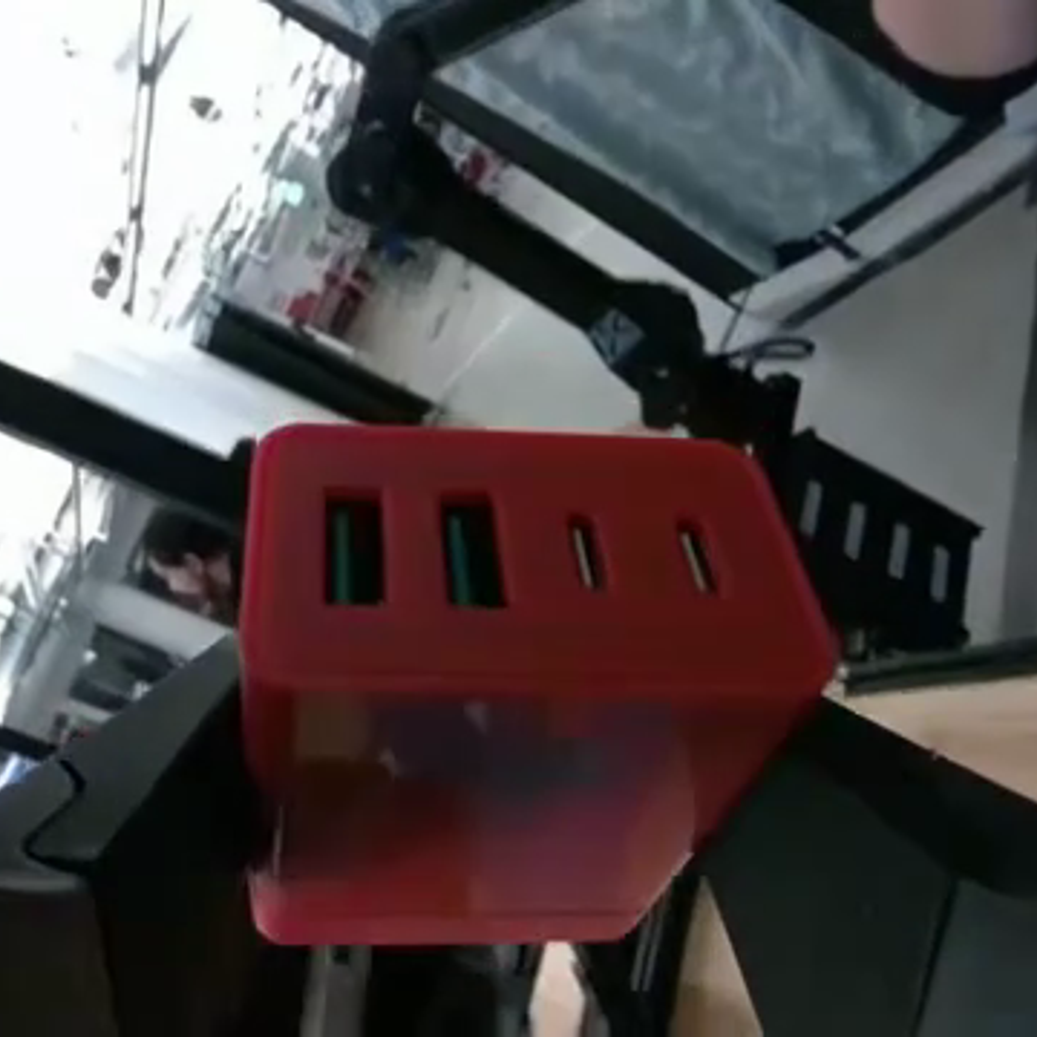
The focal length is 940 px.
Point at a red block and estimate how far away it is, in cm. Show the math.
Pixel: (540, 649)
Opposite edges: (246, 685), (822, 685)
Size in the image = 822 - 246 = 576 px
Physical size ≈ 4.5 cm
Distance = focal length × physical size / size in the image = 940 × 4.5 / 576 = 7.3 cm
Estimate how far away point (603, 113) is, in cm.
263.8
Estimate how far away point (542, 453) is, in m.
0.085
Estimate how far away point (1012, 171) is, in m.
2.083
